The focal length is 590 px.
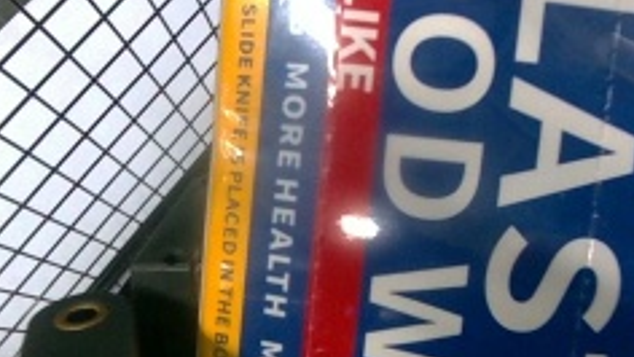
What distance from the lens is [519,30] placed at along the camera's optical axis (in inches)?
2.13

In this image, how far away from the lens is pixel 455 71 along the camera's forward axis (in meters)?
0.055

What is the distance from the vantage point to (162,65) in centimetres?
24.2

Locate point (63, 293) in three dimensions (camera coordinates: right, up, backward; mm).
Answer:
(-92, -42, -216)

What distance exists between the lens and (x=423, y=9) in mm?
55

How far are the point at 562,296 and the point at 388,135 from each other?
0.077ft

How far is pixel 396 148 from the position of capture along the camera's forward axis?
0.183ft

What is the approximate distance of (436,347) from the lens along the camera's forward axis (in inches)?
2.25

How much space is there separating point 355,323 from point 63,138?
21.1 centimetres

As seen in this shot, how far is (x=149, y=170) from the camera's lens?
0.226 metres

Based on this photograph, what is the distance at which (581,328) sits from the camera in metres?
0.056

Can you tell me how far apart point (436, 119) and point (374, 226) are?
0.47 inches

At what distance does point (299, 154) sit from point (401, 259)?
0.047ft

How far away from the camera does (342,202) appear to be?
5.7 centimetres

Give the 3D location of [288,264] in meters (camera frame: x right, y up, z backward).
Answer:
(-0.003, -0.009, -0.058)

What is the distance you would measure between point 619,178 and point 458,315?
2.0cm

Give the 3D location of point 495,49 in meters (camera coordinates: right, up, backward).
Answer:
(0.017, 0.012, -0.054)
